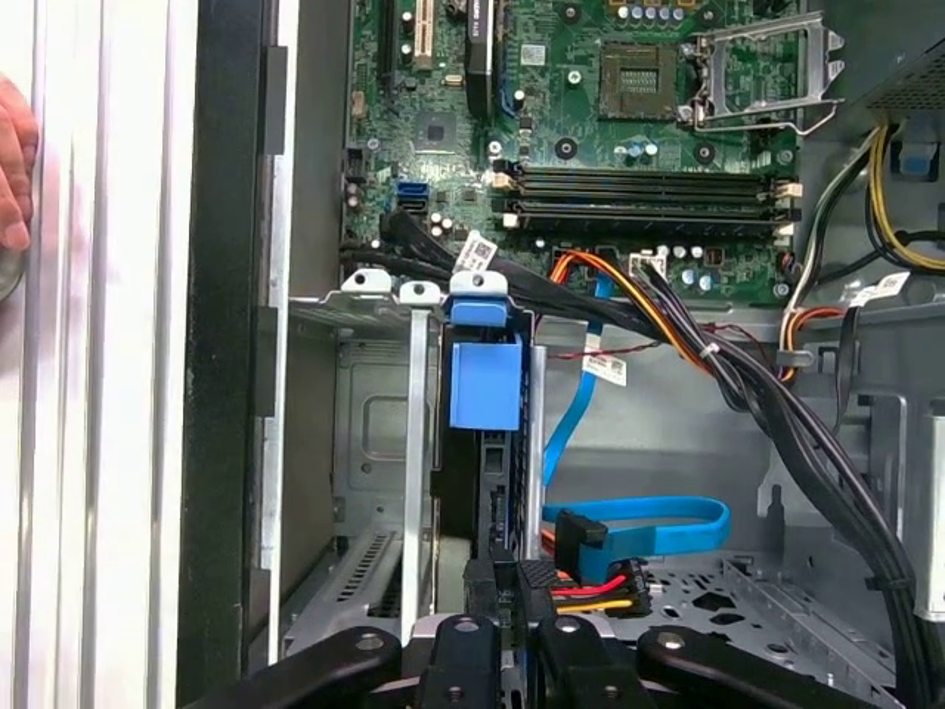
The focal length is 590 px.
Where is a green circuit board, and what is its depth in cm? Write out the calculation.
Pixel: (415, 132)
Endpoints: (349, 140), (797, 154)
Size in the image = √((797 - 349)² + (154 - 140)²) = 448 px
True size ≈ 24.3 cm
Depth = focal length · true size / size in the image = 590 · 24.3 / 448 = 32.0 cm
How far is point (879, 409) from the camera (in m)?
0.246
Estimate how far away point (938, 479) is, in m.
0.170
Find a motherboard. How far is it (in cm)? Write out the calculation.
Pixel: (536, 126)
Endpoints: (348, 137), (796, 154)
Size in the image = √((796 - 348)² + (154 - 137)²) = 448 px
True size ≈ 24.4 cm
Depth = focal length · true size / size in the image = 590 · 24.4 / 448 = 32.1 cm
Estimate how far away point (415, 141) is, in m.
0.320
